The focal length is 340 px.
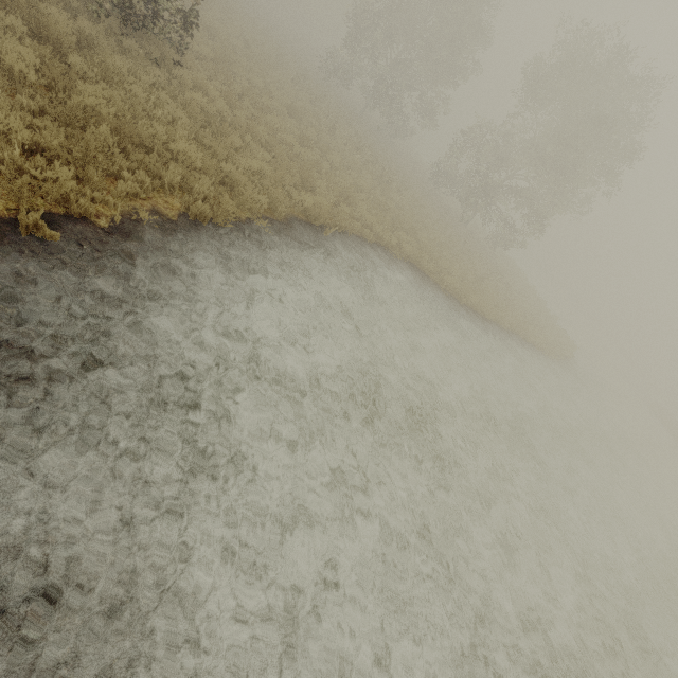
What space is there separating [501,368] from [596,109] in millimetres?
22433

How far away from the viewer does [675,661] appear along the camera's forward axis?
8.57m

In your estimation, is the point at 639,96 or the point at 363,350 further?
the point at 639,96

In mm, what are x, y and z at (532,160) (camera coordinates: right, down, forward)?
(13910, -12843, 24391)

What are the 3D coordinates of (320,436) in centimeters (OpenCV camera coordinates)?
(-32, 167, 578)

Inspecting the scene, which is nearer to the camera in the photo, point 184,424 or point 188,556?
point 188,556

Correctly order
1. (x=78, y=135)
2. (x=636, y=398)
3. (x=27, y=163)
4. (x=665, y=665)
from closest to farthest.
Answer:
(x=27, y=163) < (x=78, y=135) < (x=665, y=665) < (x=636, y=398)

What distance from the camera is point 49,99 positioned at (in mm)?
6363

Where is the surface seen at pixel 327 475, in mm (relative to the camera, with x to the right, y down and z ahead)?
(-177, 2168, 5398)

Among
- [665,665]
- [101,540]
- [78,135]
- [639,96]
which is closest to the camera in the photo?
[101,540]

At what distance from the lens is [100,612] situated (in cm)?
296

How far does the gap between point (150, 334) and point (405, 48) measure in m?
34.7

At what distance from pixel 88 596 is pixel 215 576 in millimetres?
1147

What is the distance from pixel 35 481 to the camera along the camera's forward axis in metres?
3.20

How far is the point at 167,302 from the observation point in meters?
5.40

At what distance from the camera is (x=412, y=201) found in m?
21.0

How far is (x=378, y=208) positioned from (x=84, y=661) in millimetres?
15447

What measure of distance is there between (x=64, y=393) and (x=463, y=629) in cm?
646

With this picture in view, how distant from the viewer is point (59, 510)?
3.20 m

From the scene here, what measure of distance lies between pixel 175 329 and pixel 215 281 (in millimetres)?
1535

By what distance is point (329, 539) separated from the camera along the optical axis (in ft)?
15.6

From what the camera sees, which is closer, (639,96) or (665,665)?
(665,665)

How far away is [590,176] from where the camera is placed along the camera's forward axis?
2255cm
